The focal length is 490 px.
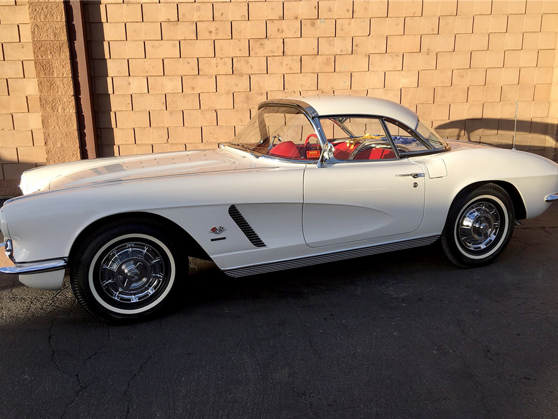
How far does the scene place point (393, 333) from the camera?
10.7ft

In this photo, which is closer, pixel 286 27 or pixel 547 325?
pixel 547 325

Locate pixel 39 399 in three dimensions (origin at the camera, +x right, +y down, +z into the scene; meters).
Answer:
(-1.27, 1.01, 2.60)

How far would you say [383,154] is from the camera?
161 inches

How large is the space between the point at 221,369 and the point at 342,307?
3.74ft

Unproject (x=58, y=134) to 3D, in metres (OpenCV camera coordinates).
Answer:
(-3.14, -1.07, 6.97)

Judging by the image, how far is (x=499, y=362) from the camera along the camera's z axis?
291 centimetres

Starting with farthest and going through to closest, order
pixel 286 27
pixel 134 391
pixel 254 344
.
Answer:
pixel 286 27, pixel 254 344, pixel 134 391

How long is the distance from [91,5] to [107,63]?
79 cm

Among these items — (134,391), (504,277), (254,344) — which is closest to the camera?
(134,391)

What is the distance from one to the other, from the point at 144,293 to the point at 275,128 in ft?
5.74

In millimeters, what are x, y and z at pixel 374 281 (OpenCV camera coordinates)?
(803, 608, 4144)

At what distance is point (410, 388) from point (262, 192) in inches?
64.5

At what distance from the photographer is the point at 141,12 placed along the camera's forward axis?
6.79 meters

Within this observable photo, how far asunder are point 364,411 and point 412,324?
104 centimetres

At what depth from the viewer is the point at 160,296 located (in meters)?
3.48

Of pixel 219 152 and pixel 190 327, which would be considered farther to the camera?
pixel 219 152

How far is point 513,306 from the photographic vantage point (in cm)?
365

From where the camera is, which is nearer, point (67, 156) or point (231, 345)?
point (231, 345)

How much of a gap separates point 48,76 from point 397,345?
605 centimetres

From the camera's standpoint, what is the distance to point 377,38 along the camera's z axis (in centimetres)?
704

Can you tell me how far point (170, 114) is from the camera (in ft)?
23.3

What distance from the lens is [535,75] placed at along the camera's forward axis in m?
7.30
